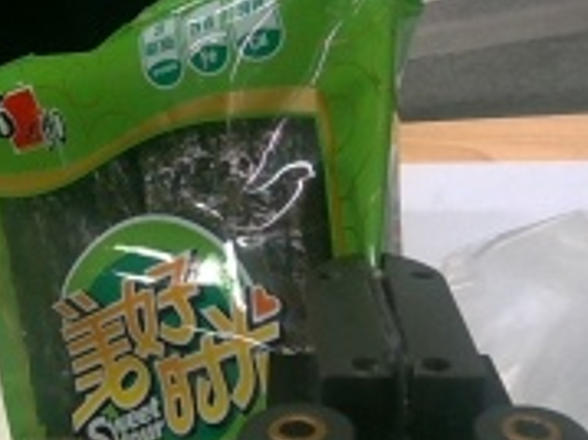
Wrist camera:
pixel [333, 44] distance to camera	12.1 cm
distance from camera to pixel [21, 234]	14.6 cm
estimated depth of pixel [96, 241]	13.9 cm
